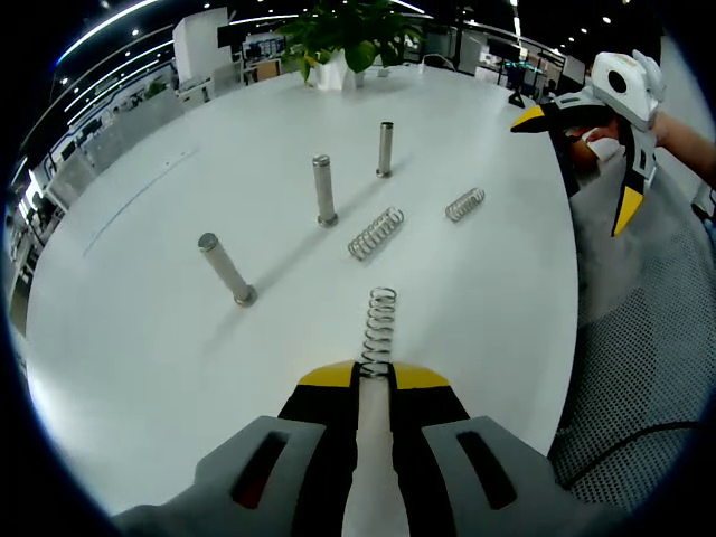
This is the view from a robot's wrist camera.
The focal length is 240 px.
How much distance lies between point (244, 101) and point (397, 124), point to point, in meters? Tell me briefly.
Looks like 0.537 m.
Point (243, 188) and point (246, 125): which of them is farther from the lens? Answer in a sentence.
Point (246, 125) is the farther one.
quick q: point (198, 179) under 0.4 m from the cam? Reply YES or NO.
YES
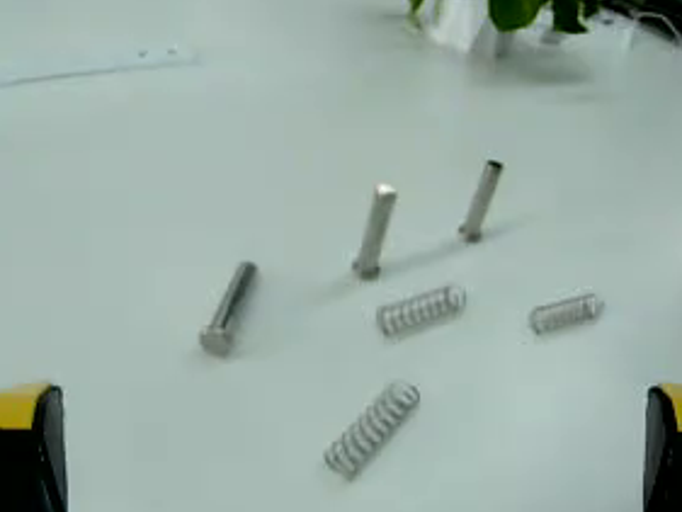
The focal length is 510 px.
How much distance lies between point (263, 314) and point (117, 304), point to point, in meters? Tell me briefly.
Looks like 0.077 m.
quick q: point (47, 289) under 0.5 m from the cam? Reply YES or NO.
YES
